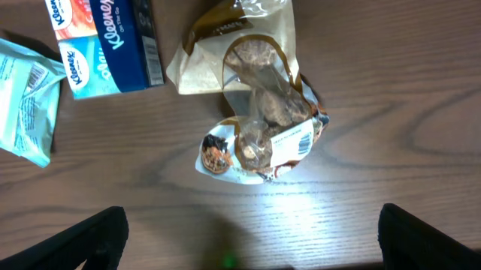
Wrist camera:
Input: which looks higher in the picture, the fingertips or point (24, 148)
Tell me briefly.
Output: Point (24, 148) is higher in the picture.
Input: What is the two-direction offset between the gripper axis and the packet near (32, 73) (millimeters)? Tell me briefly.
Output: Move the gripper 215 millimetres left and 20 millimetres up.
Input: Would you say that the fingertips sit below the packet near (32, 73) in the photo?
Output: Yes.
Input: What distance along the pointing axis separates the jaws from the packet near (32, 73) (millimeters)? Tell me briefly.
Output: Still 178 millimetres.
